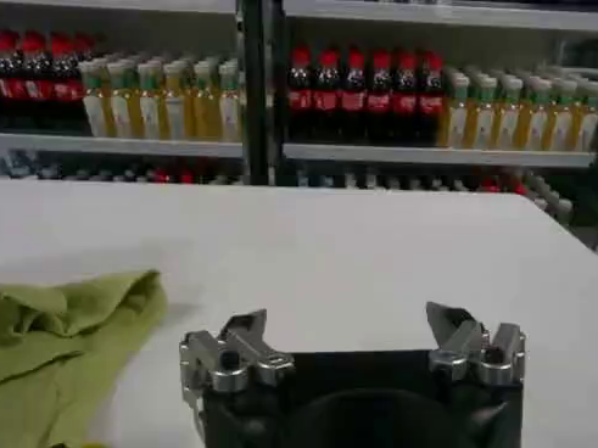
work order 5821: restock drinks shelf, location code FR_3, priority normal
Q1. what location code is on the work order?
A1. the location code is FR_3.

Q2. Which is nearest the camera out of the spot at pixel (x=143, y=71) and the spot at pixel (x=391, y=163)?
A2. spot at pixel (x=143, y=71)

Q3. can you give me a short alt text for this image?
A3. a robot gripper over a white table with a green cloth on it, in front of shelves of bottled drinks.

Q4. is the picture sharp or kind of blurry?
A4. it's a bit soft and grainy, though the main shapes are still easy to make out.

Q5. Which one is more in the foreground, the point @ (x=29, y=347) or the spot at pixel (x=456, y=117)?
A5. point @ (x=29, y=347)

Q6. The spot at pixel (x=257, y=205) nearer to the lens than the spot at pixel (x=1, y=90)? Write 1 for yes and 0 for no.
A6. 1

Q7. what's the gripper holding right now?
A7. nothing, it's empty

